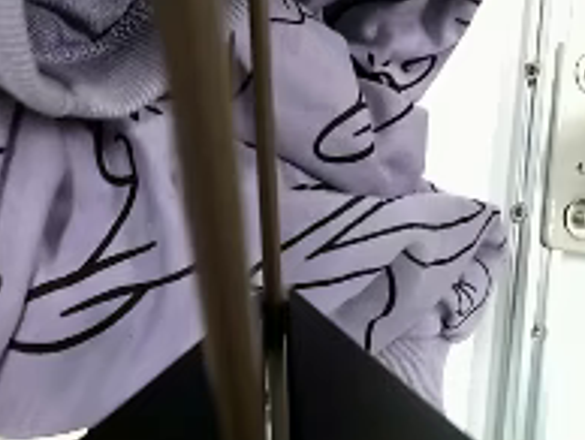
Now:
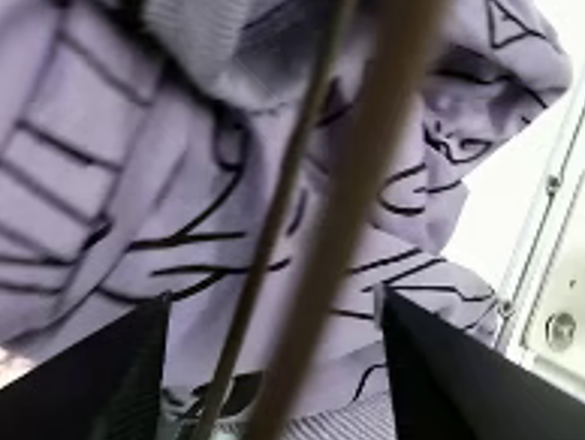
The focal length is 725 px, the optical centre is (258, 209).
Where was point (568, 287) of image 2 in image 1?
[576, 172]
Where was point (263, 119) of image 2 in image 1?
[140, 122]
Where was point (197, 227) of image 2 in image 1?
[105, 251]
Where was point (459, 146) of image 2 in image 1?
[402, 70]
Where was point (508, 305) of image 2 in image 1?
[519, 209]
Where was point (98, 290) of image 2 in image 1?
[12, 347]
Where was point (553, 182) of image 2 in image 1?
[531, 70]
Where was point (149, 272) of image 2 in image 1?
[61, 313]
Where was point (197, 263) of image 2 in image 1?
[114, 287]
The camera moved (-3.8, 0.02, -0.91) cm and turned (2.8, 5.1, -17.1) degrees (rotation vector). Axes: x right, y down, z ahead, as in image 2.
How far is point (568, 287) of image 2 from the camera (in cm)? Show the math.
Same point in image 1: (576, 172)
Lens distortion: small
Without the rotation = (576, 172) rotated by (-2.8, -5.1, 17.1) degrees = (495, 290)
Shift in x = 495 - 568 = -73 px
Pixels from centre = 495 - 258 = 237 px
Depth = (focal length * move right - pixels from centre * move ahead) / shift = (725 * (-3.8) - 237 * (-0.91)) / (-73) = (-2755 - (-215.67)) / (-73) = -2539.33 / (-73) = 34.8 cm
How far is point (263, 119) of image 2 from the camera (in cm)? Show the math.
Same point in image 1: (140, 122)
Lens distortion: small
Without the rotation = (140, 122) rotated by (-2.8, -5.1, 17.1) degrees = (101, 115)
Shift in x = 101 - 263 = -162 px
Pixels from centre = 101 - 258 = -157 px
Depth = (focal length * move right - pixels from centre * move ahead) / shift = (725 * (-3.8) - (-157) * (-0.91)) / (-162) = (-2755 - 142.87) / (-162) = -2897.87 / (-162) = 17.9 cm
